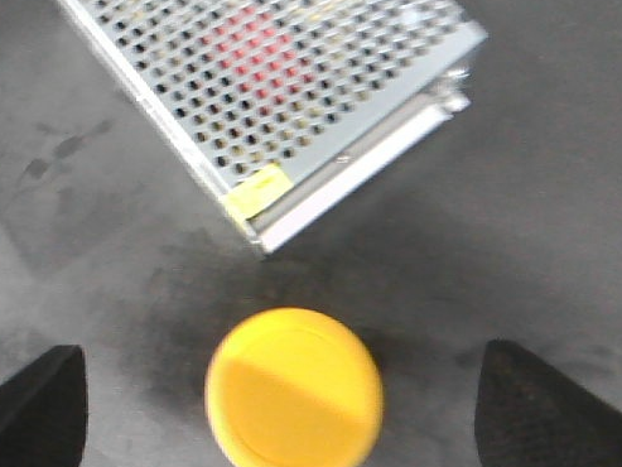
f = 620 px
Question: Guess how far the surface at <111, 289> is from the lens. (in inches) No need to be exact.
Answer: roughly 9 in

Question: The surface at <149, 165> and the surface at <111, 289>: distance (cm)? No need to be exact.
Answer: roughly 5 cm

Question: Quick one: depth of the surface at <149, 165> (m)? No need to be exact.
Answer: roughly 0.24 m

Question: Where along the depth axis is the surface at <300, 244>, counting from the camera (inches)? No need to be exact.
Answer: roughly 9 in

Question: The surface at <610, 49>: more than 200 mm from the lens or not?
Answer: yep

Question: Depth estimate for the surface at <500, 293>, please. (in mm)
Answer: roughly 226 mm

